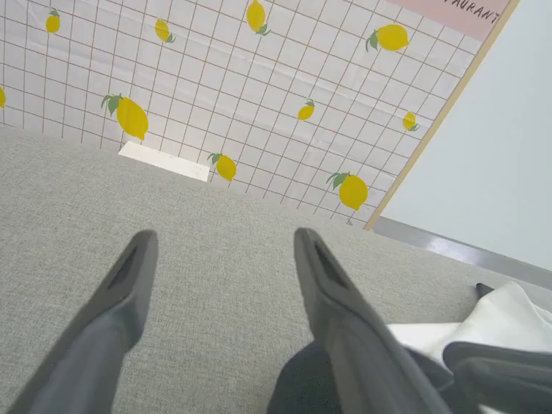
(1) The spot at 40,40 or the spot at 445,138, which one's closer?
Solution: the spot at 40,40
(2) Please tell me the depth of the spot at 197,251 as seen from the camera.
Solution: 0.279 m
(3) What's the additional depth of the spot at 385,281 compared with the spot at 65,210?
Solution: 0.093 m
